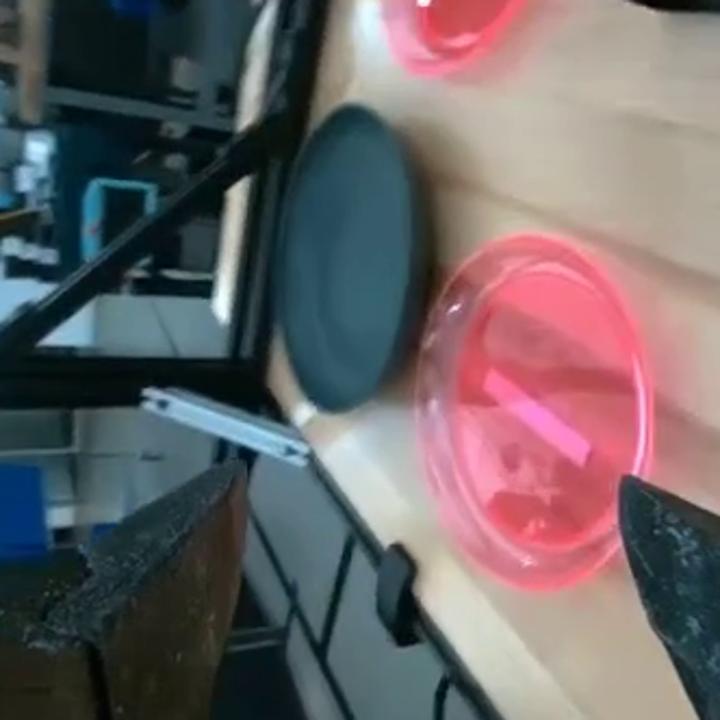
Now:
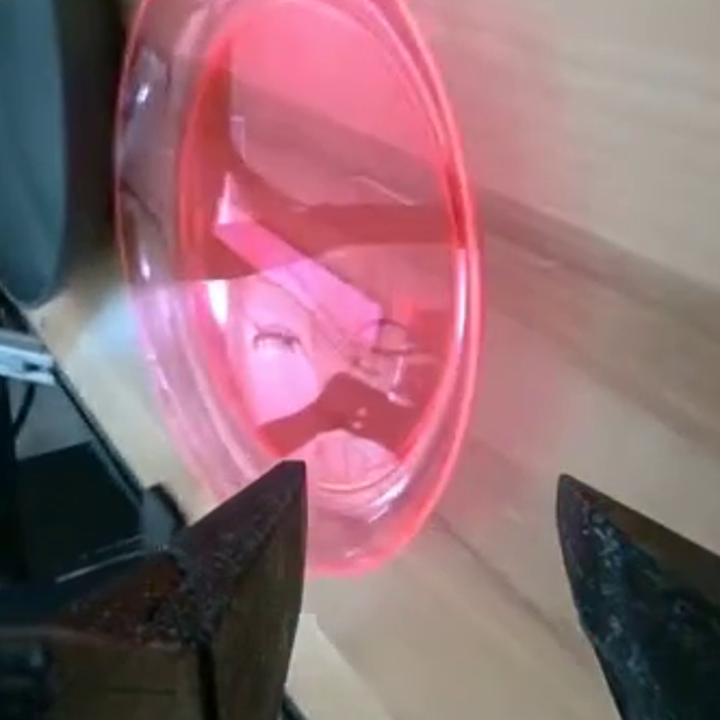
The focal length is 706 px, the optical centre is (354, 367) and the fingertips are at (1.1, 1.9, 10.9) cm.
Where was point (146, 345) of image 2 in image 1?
[422, 450]
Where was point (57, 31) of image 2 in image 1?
[408, 265]
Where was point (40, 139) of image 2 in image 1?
[353, 309]
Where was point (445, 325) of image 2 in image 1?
[629, 459]
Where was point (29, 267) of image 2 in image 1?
[331, 388]
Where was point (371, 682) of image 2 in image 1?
[552, 670]
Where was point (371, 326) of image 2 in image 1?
[583, 455]
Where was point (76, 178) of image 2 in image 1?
[398, 346]
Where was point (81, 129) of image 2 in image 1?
[407, 319]
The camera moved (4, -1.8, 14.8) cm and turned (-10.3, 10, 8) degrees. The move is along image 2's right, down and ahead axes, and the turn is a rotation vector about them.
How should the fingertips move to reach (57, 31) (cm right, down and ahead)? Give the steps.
In image 1: (408, 265)
Lens distortion: small
Corrected for the turn = (408, 265) rotated by (10.3, -10, -8) degrees = (259, 132)
Shift in x = 259 − 57 = 202 px
Pixels from centre = 259 − 354 = -95 px
Depth = (focal length × move right − pixels from centre × move ahead) / shift = (706 × 4 − (-95) × 14.8) / 202 = (2824 − (-1406)) / 202 = 4230 / 202 = 20.9 cm
Right of the camera ≈ -8.9 cm
Down from the camera ≈ -10.1 cm
From the fingertips = (right, down, depth) − fingertips = (-8.9, -10.1, 20.9) − (1.1, 1.9, 10.9) = (-10.0, -12.0, 10.0) cm
Would the fingertips close on that exact spot? no
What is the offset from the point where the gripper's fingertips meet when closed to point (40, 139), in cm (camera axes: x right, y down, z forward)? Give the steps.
In image 1: (353, 309)
Lens distortion: small
Corrected for the turn = (353, 309) rotated by (10.3, -10, -8) degrees = (209, 185)
Shift in x = 209 − 40 = 169 px
Pixels from centre = 209 − 354 = -145 px
Depth = (focal length × move right − pixels from centre × move ahead) / shift = (706 × 4 − (-145) × 14.8) / 169 = (2824 − (-2146)) / 169 = 4970 / 169 = 29.4 cm
Right of the camera ≈ -13.2 cm
Down from the camera ≈ -9.6 cm
From the fingertips = (right, down, depth) − fingertips = (-13.2, -9.6, 29.4) − (1.1, 1.9, 10.9) = (-14.3, -11.5, 18.5) cm
Would the fingertips close on that exact spot? no
